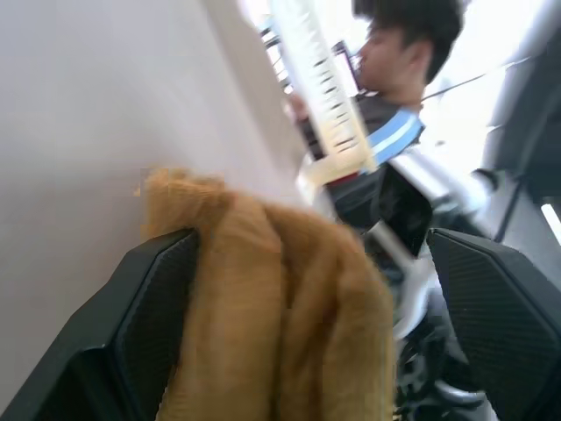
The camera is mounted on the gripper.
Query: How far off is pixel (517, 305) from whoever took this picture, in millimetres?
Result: 63 mm, roughly.
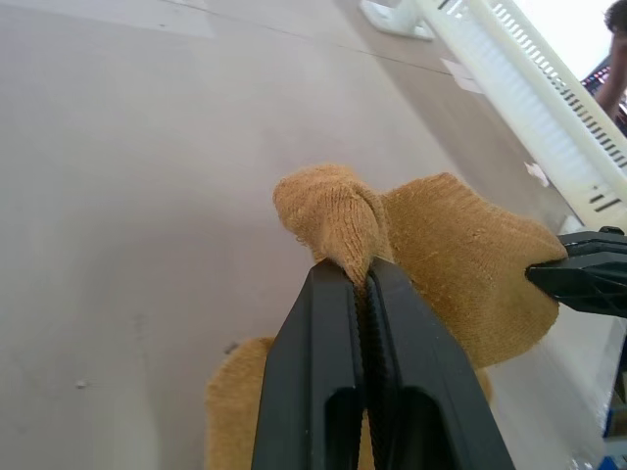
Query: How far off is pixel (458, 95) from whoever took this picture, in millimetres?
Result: 504 mm, roughly.
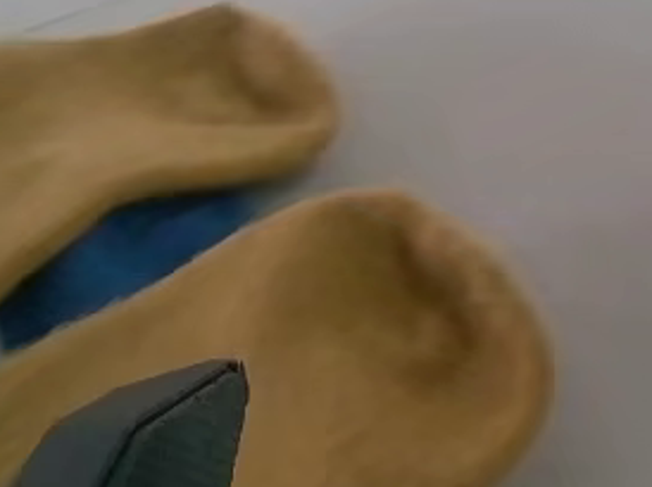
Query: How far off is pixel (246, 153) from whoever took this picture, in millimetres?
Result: 231 mm, roughly.
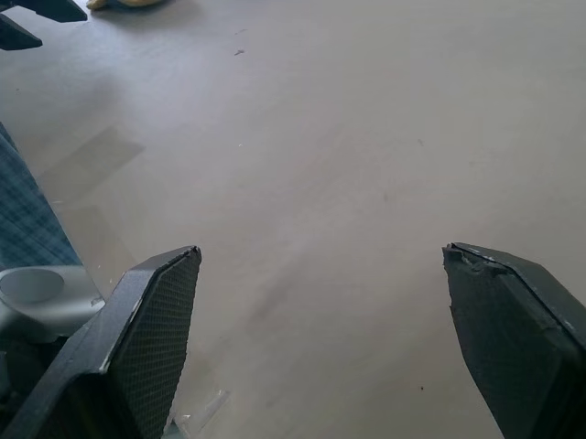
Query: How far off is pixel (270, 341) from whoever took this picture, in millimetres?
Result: 139 mm, roughly.
